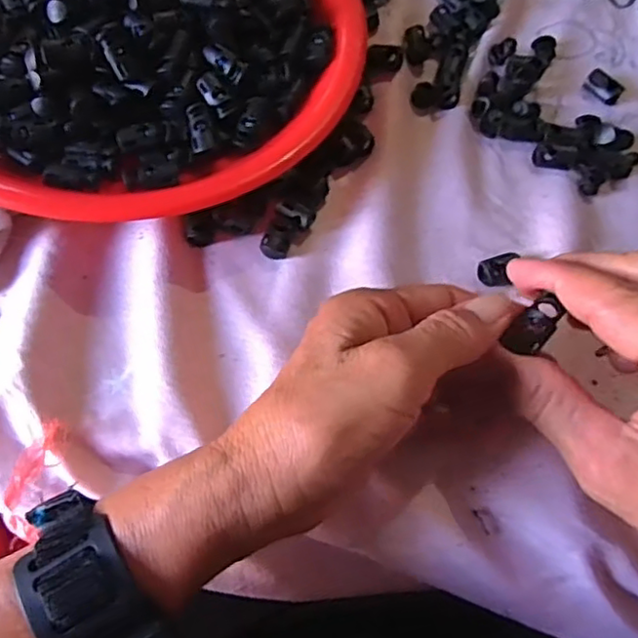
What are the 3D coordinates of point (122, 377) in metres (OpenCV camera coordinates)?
(-0.094, 0.028, 0.284)

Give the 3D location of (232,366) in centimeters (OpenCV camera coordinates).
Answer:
(-4.3, 2.3, 29.5)

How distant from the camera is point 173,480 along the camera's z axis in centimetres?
20.9

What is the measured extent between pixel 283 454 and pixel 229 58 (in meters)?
0.215

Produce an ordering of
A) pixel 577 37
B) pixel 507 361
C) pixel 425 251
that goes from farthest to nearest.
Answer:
1. pixel 577 37
2. pixel 425 251
3. pixel 507 361

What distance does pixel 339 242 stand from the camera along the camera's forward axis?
1.073 feet

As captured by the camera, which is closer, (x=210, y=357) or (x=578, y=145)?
(x=210, y=357)

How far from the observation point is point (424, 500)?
281 millimetres

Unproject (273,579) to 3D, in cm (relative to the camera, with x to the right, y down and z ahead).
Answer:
(-2.3, 12.1, 29.0)

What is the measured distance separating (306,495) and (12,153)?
0.732ft

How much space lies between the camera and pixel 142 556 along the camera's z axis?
20.2 cm

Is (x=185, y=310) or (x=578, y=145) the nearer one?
(x=185, y=310)

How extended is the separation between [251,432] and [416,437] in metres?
0.096

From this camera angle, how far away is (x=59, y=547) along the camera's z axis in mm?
199

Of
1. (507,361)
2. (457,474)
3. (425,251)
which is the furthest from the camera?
(425,251)

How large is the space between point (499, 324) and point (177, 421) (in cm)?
13.9

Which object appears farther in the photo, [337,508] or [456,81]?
[456,81]

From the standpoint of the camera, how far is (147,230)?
0.306 metres

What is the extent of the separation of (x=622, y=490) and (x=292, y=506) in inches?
4.45

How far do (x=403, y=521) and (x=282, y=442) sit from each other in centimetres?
9.5

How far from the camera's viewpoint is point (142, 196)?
0.985 feet

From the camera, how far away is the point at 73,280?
0.294 metres

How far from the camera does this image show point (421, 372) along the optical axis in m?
0.221
